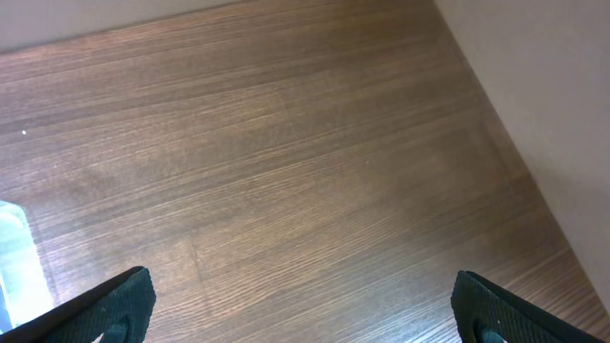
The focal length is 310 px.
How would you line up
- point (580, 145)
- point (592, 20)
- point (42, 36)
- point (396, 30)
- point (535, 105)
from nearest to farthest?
point (592, 20)
point (42, 36)
point (580, 145)
point (535, 105)
point (396, 30)

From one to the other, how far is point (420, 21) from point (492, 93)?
164mm

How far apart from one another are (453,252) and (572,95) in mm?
251

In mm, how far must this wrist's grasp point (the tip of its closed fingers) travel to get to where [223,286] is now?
286

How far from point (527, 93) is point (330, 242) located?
0.354 m

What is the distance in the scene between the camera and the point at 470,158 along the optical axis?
457 mm

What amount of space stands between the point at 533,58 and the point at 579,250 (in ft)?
0.932

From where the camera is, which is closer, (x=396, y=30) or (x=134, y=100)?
(x=134, y=100)

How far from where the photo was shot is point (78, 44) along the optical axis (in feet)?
1.271

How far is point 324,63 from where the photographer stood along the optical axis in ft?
1.475

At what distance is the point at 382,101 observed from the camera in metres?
0.452

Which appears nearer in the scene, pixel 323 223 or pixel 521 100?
pixel 323 223

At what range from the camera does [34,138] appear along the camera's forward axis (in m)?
0.350

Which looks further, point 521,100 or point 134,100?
point 521,100

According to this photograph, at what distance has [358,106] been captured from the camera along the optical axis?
1.451ft

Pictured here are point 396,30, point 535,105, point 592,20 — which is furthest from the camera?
point 396,30

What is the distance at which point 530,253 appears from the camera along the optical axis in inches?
17.18

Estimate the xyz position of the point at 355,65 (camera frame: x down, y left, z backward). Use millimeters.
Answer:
(-156, -78, -459)

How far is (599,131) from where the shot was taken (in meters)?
0.377

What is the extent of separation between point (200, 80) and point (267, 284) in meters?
0.272

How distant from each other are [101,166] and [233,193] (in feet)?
0.509

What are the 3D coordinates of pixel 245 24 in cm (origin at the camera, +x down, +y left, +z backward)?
(-20.9, 8.1, -44.1)

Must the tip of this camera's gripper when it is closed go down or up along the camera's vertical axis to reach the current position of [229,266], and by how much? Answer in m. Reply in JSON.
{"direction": "down", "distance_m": 0.076}

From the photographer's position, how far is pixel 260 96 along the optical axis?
16.41 inches

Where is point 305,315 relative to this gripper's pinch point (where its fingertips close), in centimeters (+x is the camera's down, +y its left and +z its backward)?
(13.4, -0.4, -26.3)

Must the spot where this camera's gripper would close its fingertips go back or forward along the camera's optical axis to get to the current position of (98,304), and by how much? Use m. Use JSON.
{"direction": "back", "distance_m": 0.024}

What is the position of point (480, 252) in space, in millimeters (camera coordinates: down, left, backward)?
(114, -245, -421)
